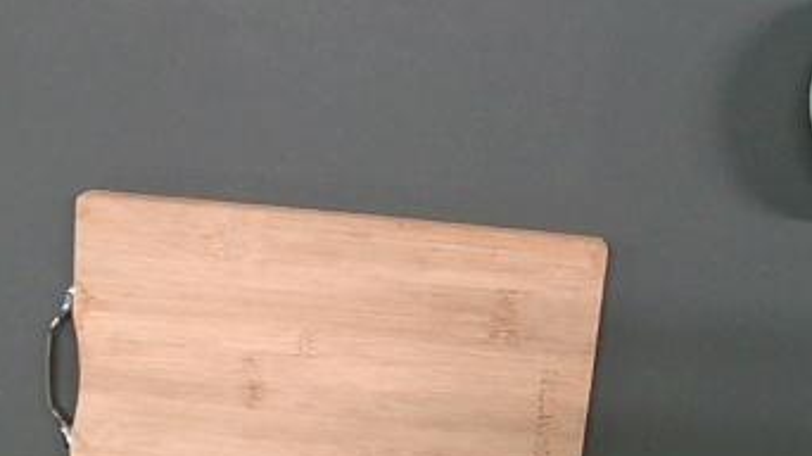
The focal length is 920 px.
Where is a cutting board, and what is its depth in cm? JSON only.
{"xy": [338, 393], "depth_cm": 58.6}
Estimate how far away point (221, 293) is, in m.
0.579
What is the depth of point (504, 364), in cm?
57.8
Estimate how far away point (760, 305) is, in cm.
58.0
